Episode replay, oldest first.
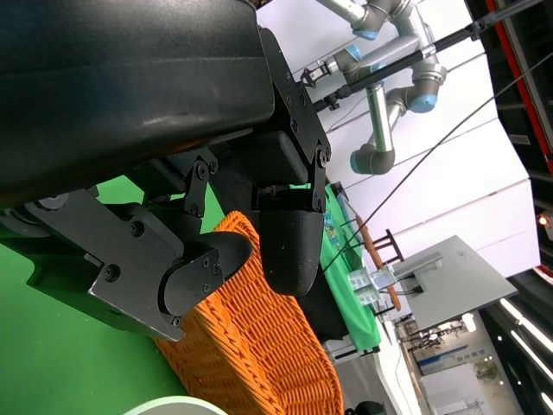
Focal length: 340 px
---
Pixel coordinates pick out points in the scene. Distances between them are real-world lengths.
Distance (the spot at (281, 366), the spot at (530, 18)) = 162 inches
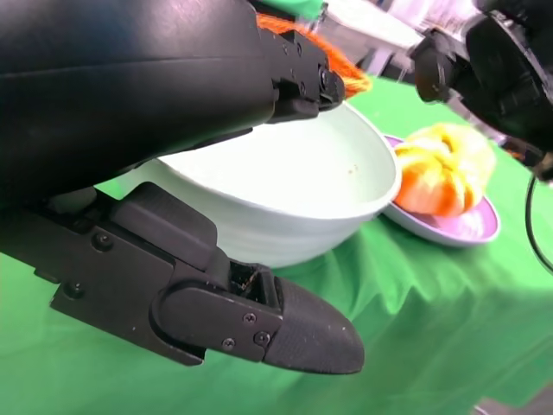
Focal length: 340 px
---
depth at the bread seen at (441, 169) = 14 inches
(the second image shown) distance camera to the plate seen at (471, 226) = 15 inches
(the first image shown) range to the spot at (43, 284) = 4 inches
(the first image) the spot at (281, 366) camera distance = 18 inches
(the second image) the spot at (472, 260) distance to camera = 14 inches
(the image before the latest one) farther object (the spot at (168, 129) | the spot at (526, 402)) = The spot at (526, 402)
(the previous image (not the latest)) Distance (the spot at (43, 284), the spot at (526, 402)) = 261 inches
